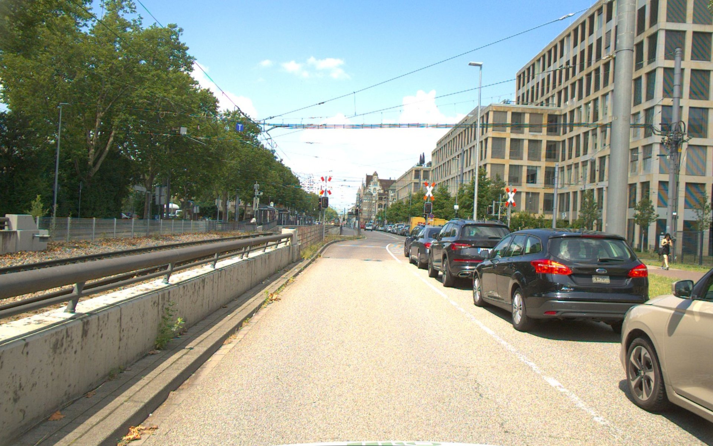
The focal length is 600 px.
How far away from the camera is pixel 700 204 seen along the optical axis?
5725 cm

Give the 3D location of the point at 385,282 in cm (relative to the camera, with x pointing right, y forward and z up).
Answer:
(59, 1533, -153)

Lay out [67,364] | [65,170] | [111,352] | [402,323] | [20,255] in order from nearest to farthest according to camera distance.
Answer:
[67,364] → [111,352] → [402,323] → [20,255] → [65,170]

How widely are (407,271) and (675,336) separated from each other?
47.2ft

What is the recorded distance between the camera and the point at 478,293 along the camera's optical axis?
38.2ft

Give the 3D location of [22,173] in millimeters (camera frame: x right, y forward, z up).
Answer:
(-21303, 37560, 2776)

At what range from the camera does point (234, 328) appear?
25.8ft

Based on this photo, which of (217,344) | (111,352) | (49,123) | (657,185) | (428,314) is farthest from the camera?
(657,185)

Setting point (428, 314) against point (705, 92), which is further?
point (705, 92)

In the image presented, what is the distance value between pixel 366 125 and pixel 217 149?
36193mm

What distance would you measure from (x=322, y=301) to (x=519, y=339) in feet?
13.8

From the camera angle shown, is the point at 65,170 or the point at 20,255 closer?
the point at 20,255

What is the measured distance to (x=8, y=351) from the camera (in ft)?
11.6

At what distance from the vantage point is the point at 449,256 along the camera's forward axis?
14462mm

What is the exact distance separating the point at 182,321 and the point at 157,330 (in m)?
0.27

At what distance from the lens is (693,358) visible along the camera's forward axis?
14.7 feet

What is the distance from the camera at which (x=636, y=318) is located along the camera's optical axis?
5.42m

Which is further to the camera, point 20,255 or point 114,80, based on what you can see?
point 114,80

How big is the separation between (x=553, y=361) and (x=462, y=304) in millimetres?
4776

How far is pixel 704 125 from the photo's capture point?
62.1 meters

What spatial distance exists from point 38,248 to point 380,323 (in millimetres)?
16956

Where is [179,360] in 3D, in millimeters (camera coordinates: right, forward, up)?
(-1798, 5886, -1320)

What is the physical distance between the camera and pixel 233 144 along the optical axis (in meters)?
65.3
